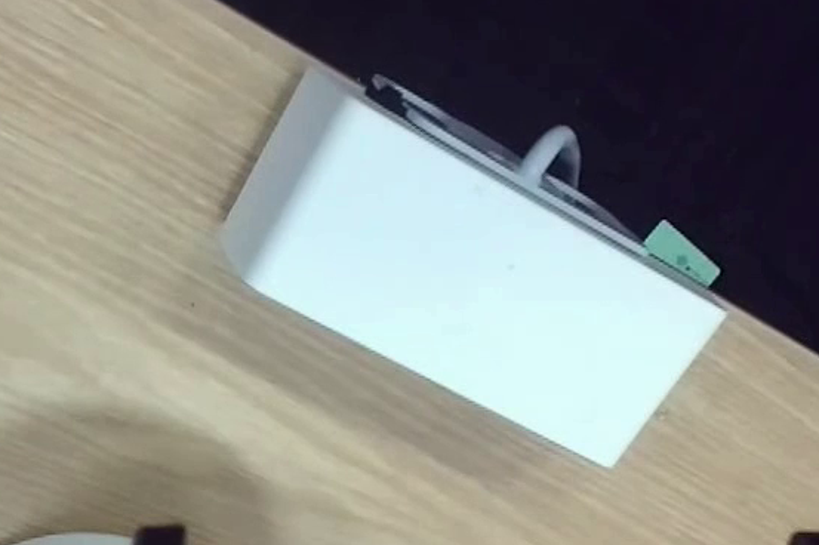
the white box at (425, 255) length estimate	18 centimetres
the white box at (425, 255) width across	8 centimetres
